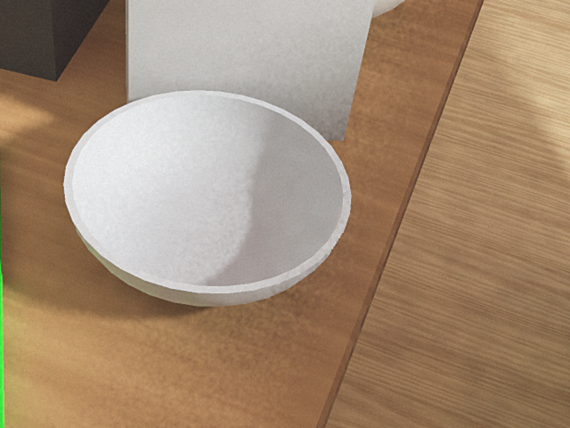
Compute the depth of the bowl at (207, 197) in camera coordinates. Give it in centimeters.
roughly 36.6 cm
between pixel (247, 70) and pixel (398, 408) which is further from camera
pixel (398, 408)
Is pixel (324, 257) at less than 13 cm from the camera? Yes or no?
no
Depth-wise, which is further back, pixel (276, 115) or pixel (558, 131)?
pixel (558, 131)
